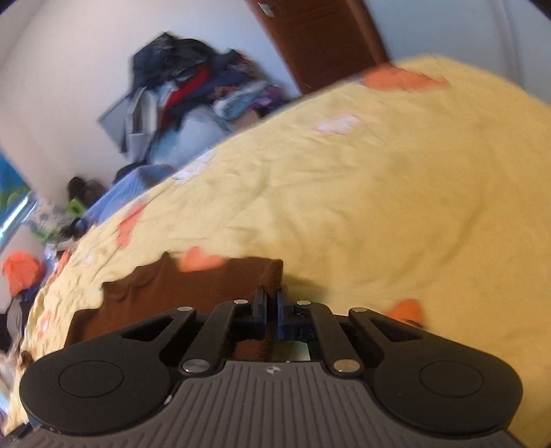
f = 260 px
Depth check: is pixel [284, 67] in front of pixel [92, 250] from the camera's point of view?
no
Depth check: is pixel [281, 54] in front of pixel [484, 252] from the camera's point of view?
no
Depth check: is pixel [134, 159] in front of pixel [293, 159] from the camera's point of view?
no
